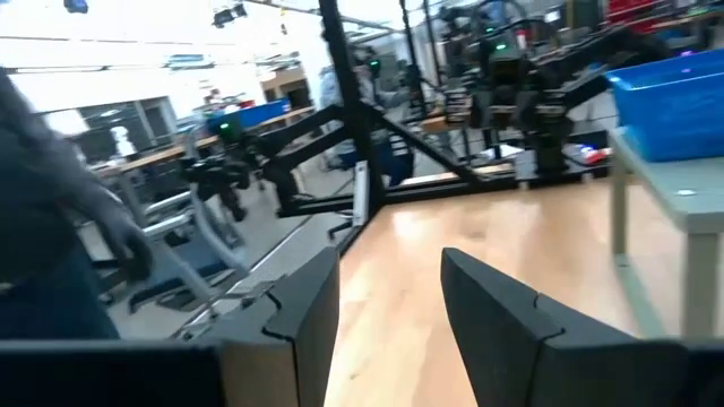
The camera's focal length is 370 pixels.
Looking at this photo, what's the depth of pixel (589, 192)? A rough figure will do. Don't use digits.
six hundred four millimetres
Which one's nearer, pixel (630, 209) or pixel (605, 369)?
pixel (605, 369)
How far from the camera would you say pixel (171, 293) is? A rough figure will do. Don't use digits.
one thousand four hundred ninety-four millimetres
